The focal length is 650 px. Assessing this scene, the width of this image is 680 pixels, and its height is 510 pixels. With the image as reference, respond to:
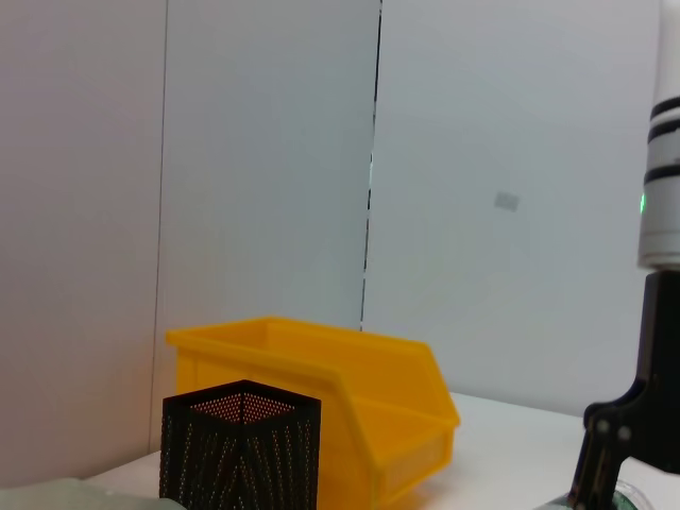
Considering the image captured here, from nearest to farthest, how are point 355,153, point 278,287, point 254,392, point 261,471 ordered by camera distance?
1. point 261,471
2. point 254,392
3. point 278,287
4. point 355,153

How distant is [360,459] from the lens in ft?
1.47

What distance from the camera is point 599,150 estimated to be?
0.81 meters

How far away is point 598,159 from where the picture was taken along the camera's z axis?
80.8cm

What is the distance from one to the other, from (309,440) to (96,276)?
9.87 inches

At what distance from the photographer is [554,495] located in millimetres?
560

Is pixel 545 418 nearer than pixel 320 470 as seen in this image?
No

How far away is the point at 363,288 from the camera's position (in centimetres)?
95.3

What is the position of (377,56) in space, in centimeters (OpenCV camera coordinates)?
(6.5, -29.1, 93.8)

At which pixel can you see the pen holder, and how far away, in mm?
[239,447], 359 mm

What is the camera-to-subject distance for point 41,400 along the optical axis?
50.8 centimetres

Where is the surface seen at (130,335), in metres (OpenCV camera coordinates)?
(-0.181, 0.069, 0.580)

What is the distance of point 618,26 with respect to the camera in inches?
31.34

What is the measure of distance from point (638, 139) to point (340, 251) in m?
0.40

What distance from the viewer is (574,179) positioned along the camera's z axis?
0.82 metres

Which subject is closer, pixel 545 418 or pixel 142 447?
pixel 142 447

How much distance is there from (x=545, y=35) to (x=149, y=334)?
24.13 inches

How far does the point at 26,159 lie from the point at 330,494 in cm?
33.2
